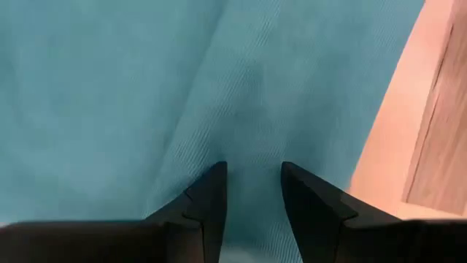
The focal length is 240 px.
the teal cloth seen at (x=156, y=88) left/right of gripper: left
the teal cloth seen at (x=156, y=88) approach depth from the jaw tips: 15 mm
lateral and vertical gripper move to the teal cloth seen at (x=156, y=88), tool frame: left by 47 mm, up by 38 mm
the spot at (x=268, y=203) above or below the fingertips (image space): below
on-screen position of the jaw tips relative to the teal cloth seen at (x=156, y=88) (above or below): below
